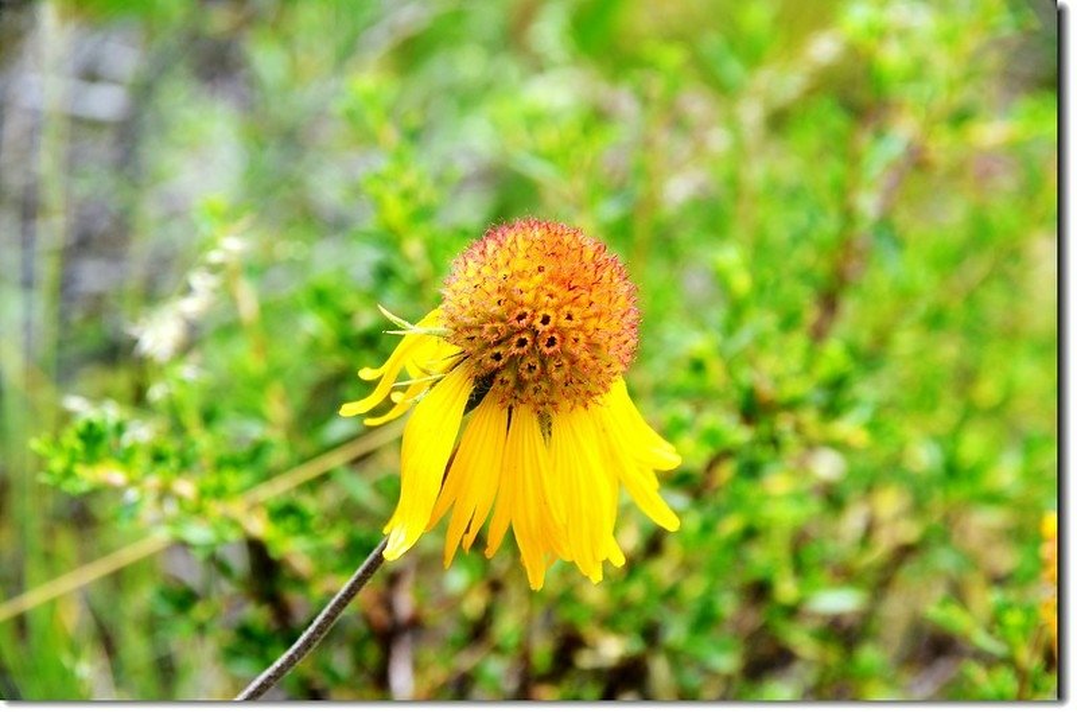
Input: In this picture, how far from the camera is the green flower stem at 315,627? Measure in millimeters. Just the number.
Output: 193
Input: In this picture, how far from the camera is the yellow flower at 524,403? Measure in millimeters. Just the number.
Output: 201
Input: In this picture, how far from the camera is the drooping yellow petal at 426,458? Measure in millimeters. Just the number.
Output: 204
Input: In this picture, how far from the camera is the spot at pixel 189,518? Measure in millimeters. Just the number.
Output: 261
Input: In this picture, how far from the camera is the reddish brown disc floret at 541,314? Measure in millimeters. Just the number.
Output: 202
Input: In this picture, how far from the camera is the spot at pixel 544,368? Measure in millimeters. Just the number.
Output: 201
